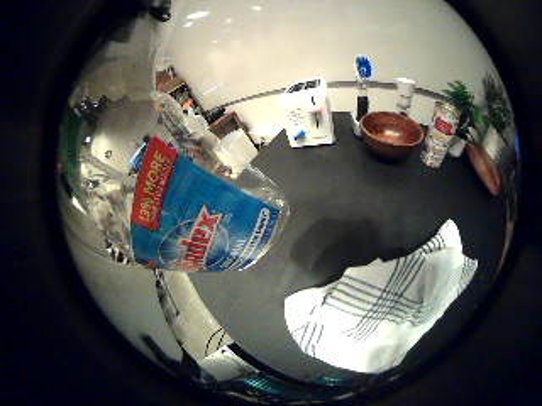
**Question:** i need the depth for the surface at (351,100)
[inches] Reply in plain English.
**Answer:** Looking through the camera, the surface at (351,100) is about 21.0 inches away.

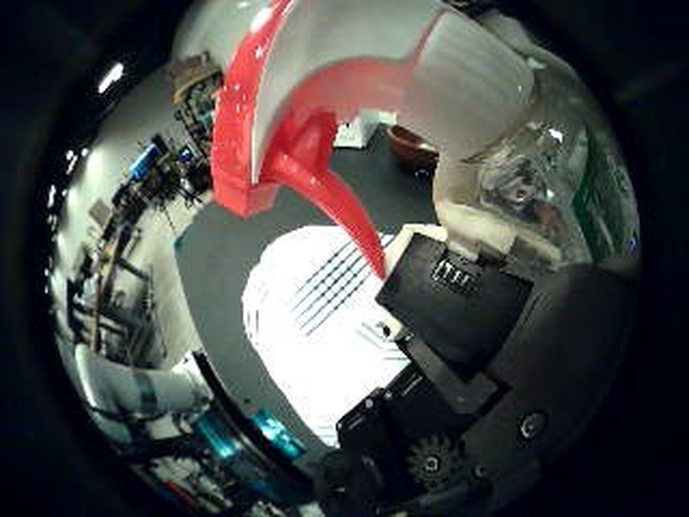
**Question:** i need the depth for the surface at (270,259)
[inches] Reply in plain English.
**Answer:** Looking through the camera, the surface at (270,259) is about 7.8 inches away.

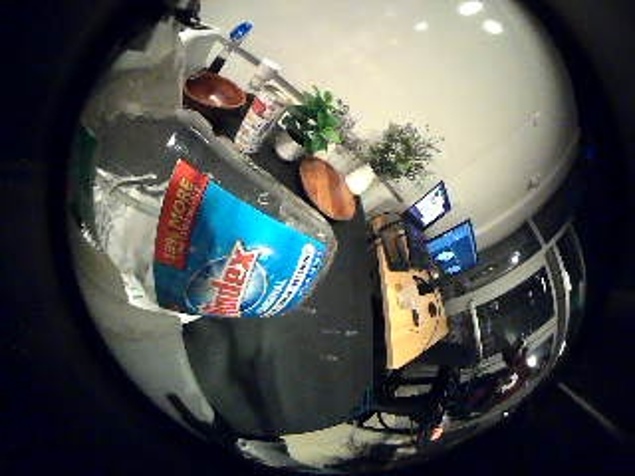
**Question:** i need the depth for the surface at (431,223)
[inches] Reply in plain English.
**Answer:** Looking through the camera, the surface at (431,223) is about 32.9 inches away.

